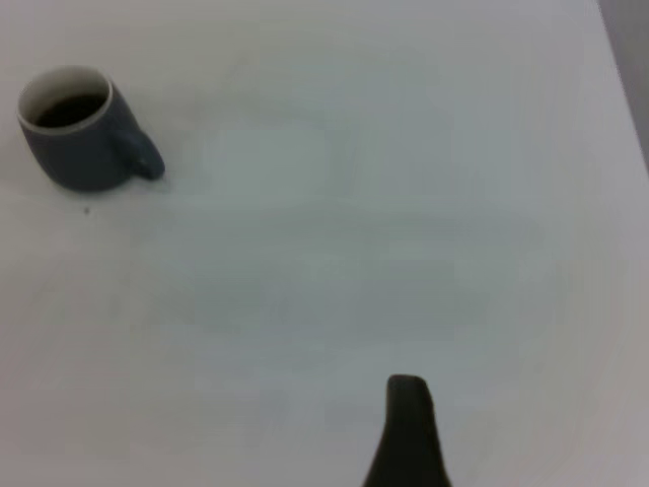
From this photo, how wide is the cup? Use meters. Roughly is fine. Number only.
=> 0.10
